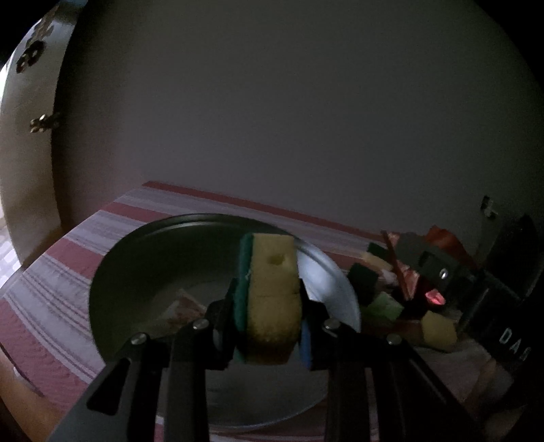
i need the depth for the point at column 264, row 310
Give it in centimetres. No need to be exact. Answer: 9 cm
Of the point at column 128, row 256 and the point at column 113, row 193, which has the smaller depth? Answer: the point at column 128, row 256
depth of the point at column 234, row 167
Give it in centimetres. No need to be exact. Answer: 56 cm
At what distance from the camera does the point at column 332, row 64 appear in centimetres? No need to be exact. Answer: 40 cm
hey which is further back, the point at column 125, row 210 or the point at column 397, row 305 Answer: the point at column 125, row 210
